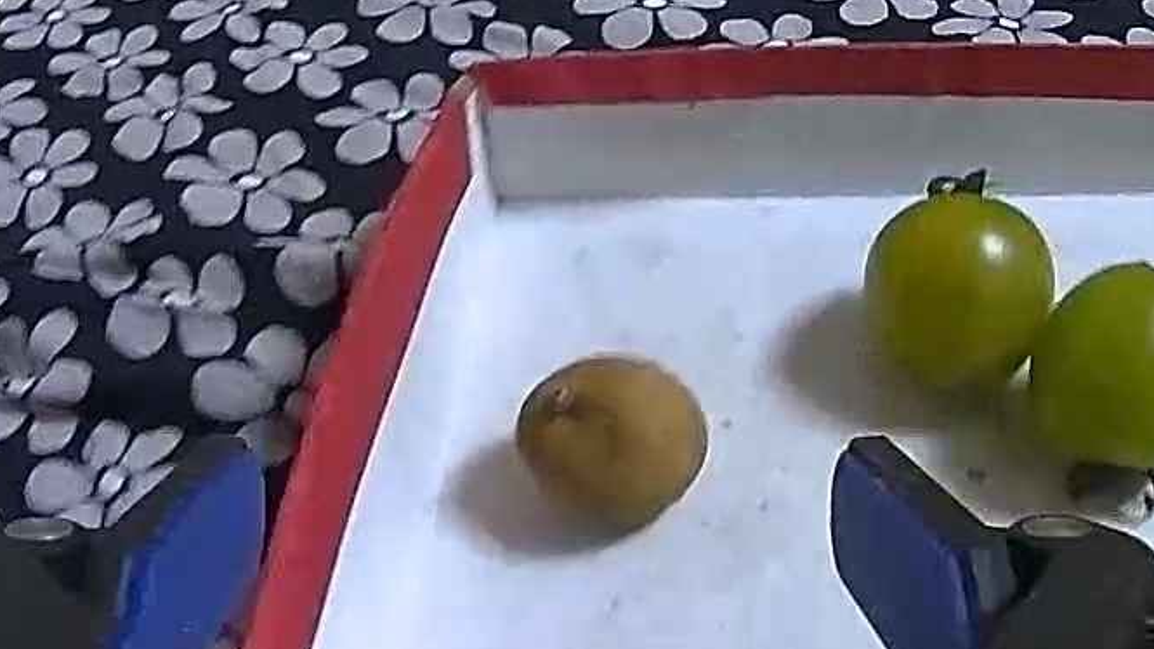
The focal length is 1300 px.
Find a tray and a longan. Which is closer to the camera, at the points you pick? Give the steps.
Tray: pixel (1085, 80), depth ~ 24.9 cm
Longan: pixel (611, 438), depth ~ 20.1 cm
Compare the depths: 20.1 < 24.9
Closer: longan
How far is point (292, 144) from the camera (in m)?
0.308
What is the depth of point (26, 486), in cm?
22.9
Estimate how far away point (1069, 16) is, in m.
0.326
